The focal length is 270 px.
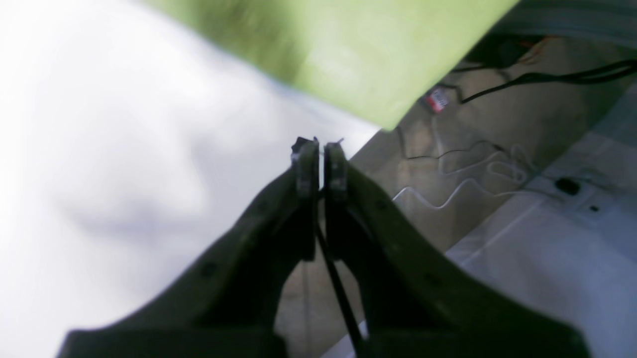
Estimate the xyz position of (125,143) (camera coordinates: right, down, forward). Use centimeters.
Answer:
(-10.1, -1.9, 13.6)

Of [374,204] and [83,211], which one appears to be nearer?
[374,204]

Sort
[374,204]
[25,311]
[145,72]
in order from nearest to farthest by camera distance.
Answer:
[374,204] → [145,72] → [25,311]

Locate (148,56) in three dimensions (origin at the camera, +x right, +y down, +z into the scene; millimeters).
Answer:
(-79, -56, 121)

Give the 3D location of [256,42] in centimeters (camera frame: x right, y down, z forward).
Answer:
(-3.1, -6.5, 12.6)

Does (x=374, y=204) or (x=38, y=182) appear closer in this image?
(x=374, y=204)

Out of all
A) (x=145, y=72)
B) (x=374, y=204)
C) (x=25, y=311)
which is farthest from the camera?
(x=25, y=311)

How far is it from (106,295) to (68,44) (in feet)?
0.51

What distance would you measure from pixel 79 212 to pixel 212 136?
8.7cm

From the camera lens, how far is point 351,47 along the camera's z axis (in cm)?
13.3

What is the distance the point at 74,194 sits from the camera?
0.14 meters

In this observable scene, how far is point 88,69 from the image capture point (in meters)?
0.12

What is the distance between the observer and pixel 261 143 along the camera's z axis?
150mm

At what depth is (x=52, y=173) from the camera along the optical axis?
13.6 cm

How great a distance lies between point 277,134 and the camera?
149mm

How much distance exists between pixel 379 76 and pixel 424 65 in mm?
25

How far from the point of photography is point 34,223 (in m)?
0.15

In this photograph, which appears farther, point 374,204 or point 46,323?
point 46,323

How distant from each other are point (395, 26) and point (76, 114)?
0.518 ft

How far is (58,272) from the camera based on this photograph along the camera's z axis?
16.4 cm

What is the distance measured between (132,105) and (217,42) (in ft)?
0.17

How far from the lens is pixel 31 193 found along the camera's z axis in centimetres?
13.8

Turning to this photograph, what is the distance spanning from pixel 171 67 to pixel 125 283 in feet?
0.48
